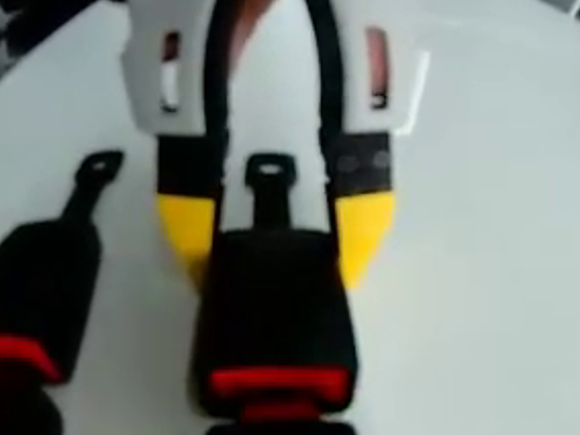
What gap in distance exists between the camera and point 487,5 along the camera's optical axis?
780mm

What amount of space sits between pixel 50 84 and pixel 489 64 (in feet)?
1.543

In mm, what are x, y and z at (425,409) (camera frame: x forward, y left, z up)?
(143, -52, -69)

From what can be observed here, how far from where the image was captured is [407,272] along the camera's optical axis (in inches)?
7.66

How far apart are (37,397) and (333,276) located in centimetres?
11.5

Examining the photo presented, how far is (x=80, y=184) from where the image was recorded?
0.228 m

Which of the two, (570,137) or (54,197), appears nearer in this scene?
(54,197)

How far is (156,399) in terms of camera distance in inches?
5.54

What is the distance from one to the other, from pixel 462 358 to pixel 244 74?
288 millimetres

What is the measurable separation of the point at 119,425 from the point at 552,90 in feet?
1.719

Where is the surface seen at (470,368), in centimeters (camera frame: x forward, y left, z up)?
(15.7, -7.5, -5.9)

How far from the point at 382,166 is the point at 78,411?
0.465 feet

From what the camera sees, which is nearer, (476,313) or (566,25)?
(476,313)

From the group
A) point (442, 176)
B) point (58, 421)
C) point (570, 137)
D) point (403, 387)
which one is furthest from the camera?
point (570, 137)

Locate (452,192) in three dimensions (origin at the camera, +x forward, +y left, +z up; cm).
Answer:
(24.5, -9.6, 1.7)

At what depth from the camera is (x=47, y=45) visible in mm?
468

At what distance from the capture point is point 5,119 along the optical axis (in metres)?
0.312

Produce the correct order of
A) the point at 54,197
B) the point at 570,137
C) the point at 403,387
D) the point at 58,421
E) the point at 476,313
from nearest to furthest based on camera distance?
the point at 58,421 < the point at 403,387 < the point at 476,313 < the point at 54,197 < the point at 570,137

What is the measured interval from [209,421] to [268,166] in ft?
0.471

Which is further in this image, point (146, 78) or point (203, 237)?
point (203, 237)

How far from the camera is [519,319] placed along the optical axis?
0.177 meters

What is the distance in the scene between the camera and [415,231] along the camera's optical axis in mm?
216

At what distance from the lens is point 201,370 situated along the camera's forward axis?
0.123 meters
